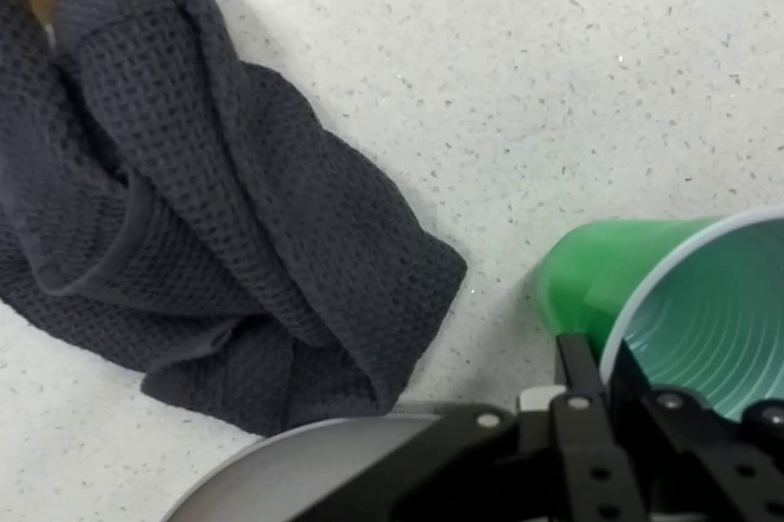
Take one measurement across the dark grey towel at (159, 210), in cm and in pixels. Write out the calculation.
Physical span ≈ 14.2 cm
Edges: (42, 328), (288, 83)
Span in pixels = sqrt((288 - 42)^2 + (328 - 83)^2) = 347 px
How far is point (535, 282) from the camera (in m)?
0.29
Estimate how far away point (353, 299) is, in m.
0.24
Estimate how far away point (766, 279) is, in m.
0.20
